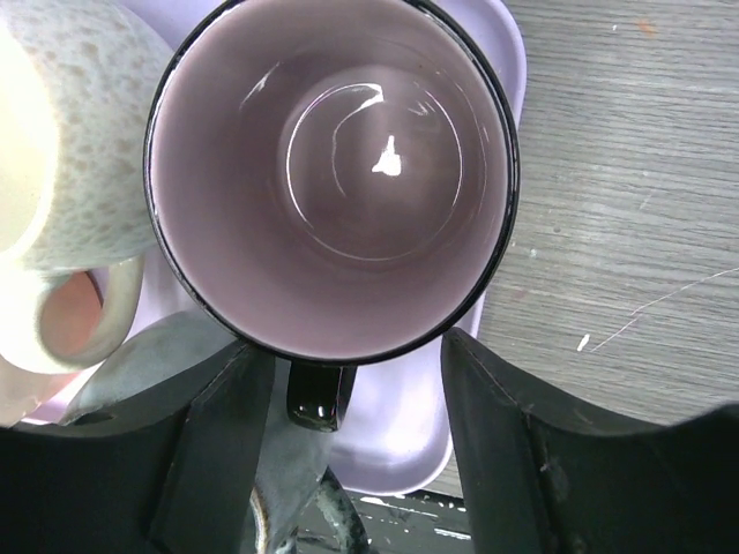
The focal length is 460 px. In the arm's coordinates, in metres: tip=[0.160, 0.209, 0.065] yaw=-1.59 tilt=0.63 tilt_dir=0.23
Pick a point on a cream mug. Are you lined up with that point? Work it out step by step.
Cream mug: pixel (83, 64)
Going straight down, the gripper lands at: (380, 289)
Offset right in the picture ~ -0.070 m
Offset up in the picture ~ 0.082 m
Picture right, in the arm's axes = (cos(yaw), sin(yaw)) = (cos(-1.59), sin(-1.59)) = (-0.019, -1.000)
Picture up, in the arm's axes = (-sin(yaw), cos(yaw)) = (1.000, -0.019)
Move = offset right * picture right + offset up * picture up = -0.070 * (-0.019, -1.000) + 0.082 * (1.000, -0.019) = (0.083, 0.068) m
Goal = tip + move = (0.160, 0.209) + (0.083, 0.068) = (0.243, 0.277) m
Length of the move = sqrt(0.083**2 + 0.068**2) = 0.107 m
Lined up (within 0.02 m)? 0.107 >= 0.02, so no
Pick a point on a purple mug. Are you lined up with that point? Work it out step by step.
Purple mug: pixel (331, 149)
Going straight down, the gripper lands at: (380, 289)
Offset right in the picture ~ -0.015 m
Offset up in the picture ~ 0.060 m
Picture right, in the arm's axes = (cos(yaw), sin(yaw)) = (cos(-1.59), sin(-1.59)) = (-0.019, -1.000)
Picture up, in the arm's axes = (-sin(yaw), cos(yaw)) = (1.000, -0.019)
Move = offset right * picture right + offset up * picture up = -0.015 * (-0.019, -1.000) + 0.060 * (1.000, -0.019) = (0.060, 0.014) m
Goal = tip + move = (0.160, 0.209) + (0.060, 0.014) = (0.220, 0.223) m
Length of the move = sqrt(0.060**2 + 0.014**2) = 0.062 m
Lined up (within 0.02 m)? 0.062 >= 0.02, so no
